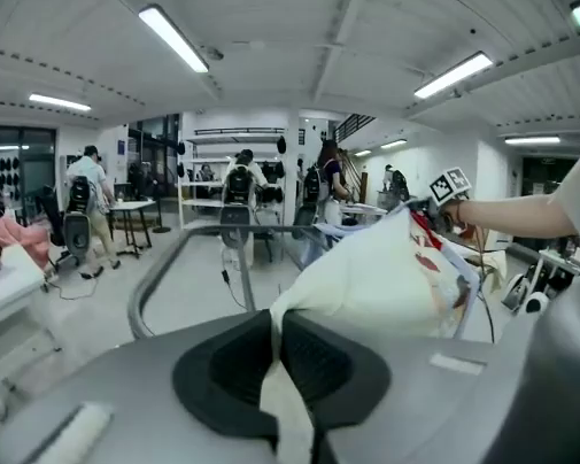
<question>Determine the distance from pixel (255, 265) to pixel (312, 107).
Options: 1.79 meters | 1.03 meters | 0.59 meters | 3.11 meters</question>
<answer>3.11 meters</answer>
<question>I want to know how far pixel (279, 138) is from pixel (294, 136).
Options: 0.65 meters | 0.11 meters | 0.36 meters | 0.20 meters</question>
<answer>0.65 meters</answer>
<question>What's the range from the camera to pixel (299, 107)?
Options: 2.91 meters | 4.12 meters | 8.27 meters | 5.84 meters</question>
<answer>2.91 meters</answer>
<question>How far apart, point to point, are pixel (324, 68) and pixel (299, 107)?
Options: 1.11 meters | 0.62 meters</question>
<answer>1.11 meters</answer>
<question>Which of pixel (324, 68) and pixel (312, 107) is at the greater distance from the camera?
Options: pixel (312, 107) | pixel (324, 68)</question>
<answer>pixel (312, 107)</answer>
<question>i need the depth for pixel (255, 265)
Options: 4.46 meters | 2.19 meters</question>
<answer>2.19 meters</answer>
<question>Is pixel (279, 138) less than 2 meters from the camera?
Options: Yes | No</question>
<answer>No</answer>
<question>How far is pixel (294, 136) from where the picture was taken?
Options: 3.08 meters | 4.91 meters</question>
<answer>3.08 meters</answer>
